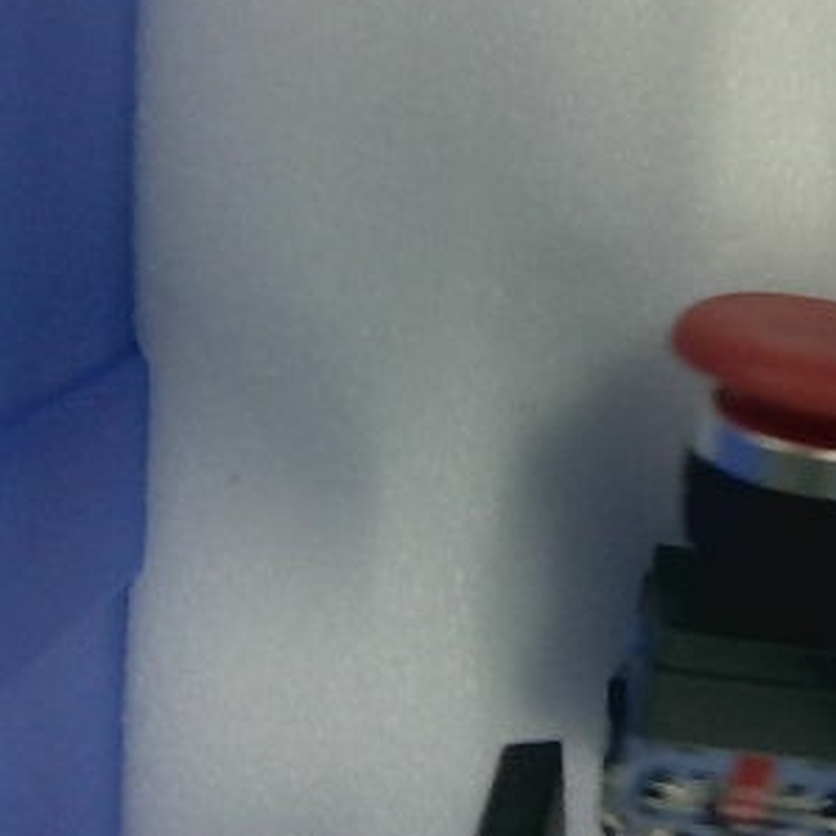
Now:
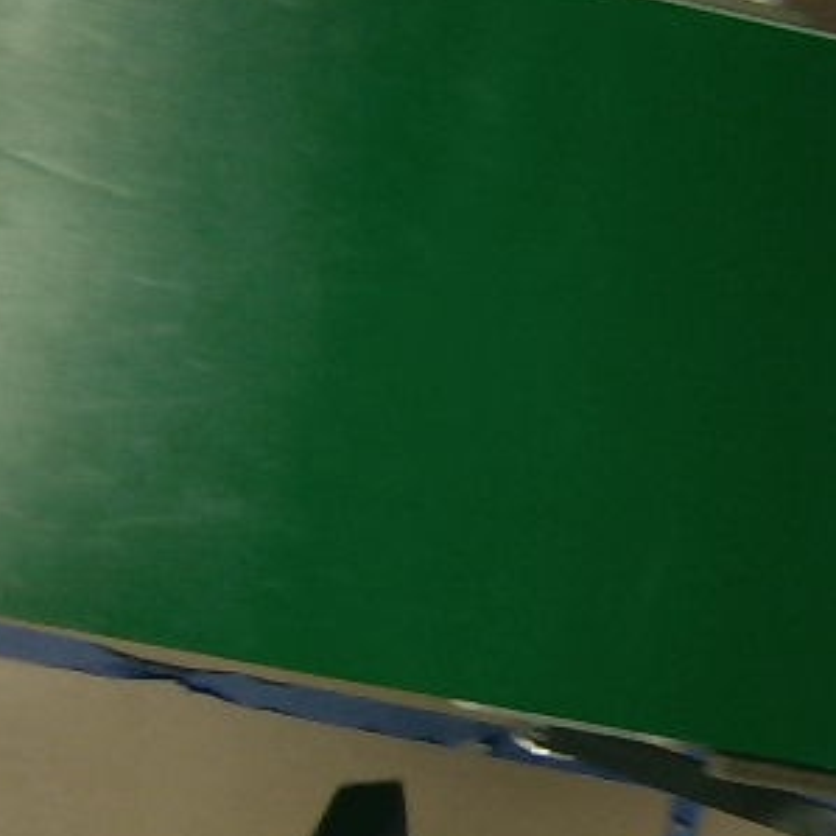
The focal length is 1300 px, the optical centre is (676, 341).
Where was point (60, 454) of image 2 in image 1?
out of view
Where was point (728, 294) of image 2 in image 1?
out of view
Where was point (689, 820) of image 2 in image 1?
out of view
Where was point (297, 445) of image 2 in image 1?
out of view
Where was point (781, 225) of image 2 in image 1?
out of view
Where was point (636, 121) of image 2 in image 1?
out of view
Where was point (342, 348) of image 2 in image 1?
out of view
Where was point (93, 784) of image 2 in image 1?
out of view
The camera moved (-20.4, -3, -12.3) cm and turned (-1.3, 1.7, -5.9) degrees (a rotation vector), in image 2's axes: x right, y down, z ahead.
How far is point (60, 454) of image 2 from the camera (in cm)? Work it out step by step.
Match in image 1: out of view, so can't triangulate
Depth ≈ 26.1 cm
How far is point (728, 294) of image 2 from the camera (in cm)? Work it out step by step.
Match in image 1: out of view, so can't triangulate
Depth ≈ 25.8 cm
